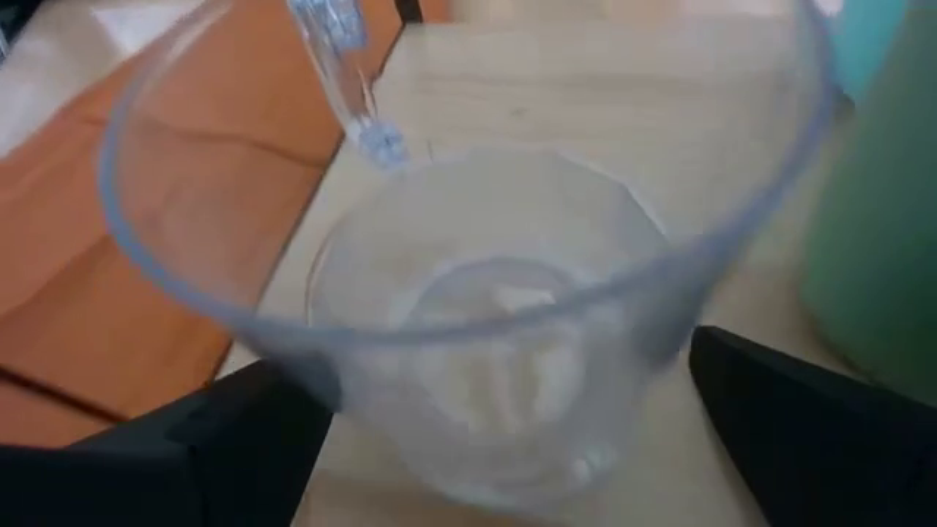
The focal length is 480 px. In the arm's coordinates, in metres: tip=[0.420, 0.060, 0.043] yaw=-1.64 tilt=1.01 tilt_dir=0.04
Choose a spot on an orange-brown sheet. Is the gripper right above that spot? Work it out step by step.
Orange-brown sheet: at (103, 338)
Going straight down, the gripper lands at: (522, 376)
Gap right in the picture ≈ -0.164 m
Gap up in the picture ≈ 0.038 m
Picture right, in the arm's axes = (cos(yaw), sin(yaw)) = (cos(-1.64), sin(-1.64)) = (-0.069, -0.998)
Picture up, in the arm's axes = (-sin(yaw), cos(yaw)) = (0.998, -0.069)
Move = gap right × picture right + gap up × picture up = -0.164 × (-0.069, -0.998) + 0.038 × (0.998, -0.069) = (0.049, 0.161) m
New position = tip + move = (0.420, 0.060) + (0.049, 0.161) = (0.469, 0.221) m
Length of the move = √(0.049² + 0.161²) = 0.168 m
Lined up (within 0.02 m)? 0.168 ≥ 0.02, so no
